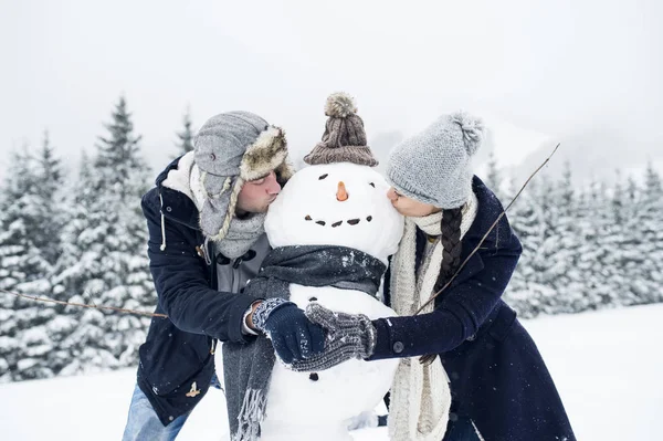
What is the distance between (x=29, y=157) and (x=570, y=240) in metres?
21.6

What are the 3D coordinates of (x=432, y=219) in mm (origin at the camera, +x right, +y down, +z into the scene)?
(407, -4, 2035)

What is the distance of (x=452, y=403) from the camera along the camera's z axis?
2.40 meters

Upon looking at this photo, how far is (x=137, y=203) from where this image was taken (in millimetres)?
15195

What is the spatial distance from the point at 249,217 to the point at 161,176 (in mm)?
436

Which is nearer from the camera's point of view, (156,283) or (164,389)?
(156,283)

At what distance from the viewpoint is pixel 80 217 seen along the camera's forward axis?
14977mm

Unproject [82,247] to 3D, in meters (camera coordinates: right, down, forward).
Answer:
(-7.31, 0.78, 14.83)

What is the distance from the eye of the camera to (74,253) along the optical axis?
1480 centimetres

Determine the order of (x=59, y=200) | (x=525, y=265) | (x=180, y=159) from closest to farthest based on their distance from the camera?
(x=180, y=159), (x=59, y=200), (x=525, y=265)

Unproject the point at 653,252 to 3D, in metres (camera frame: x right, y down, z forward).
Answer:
(15.33, 1.53, 24.05)

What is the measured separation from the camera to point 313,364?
5.26 feet

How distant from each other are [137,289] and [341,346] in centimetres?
1390

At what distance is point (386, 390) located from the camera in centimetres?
202

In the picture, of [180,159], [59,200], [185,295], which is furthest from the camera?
[59,200]

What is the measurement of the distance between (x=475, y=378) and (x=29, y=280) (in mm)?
15719

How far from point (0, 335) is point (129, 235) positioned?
171 inches

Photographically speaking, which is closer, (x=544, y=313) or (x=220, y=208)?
(x=220, y=208)

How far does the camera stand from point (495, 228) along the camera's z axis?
207 cm

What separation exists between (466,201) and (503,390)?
893 millimetres

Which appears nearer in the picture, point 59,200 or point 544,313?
point 59,200

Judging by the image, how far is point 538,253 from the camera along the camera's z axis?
21719 mm

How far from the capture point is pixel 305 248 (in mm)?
1981
